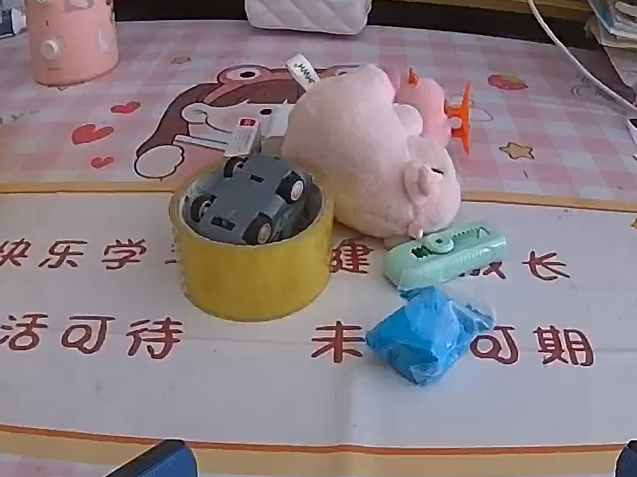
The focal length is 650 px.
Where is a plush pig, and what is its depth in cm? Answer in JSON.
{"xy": [375, 148], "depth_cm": 32.8}
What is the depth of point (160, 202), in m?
0.374
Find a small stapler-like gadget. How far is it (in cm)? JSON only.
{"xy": [446, 251], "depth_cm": 33.1}
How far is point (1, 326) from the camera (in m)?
0.281
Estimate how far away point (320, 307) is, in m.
0.315
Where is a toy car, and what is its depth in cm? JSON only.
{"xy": [250, 205], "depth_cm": 30.8}
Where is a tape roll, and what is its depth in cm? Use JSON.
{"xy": [252, 258], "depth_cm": 28.4}
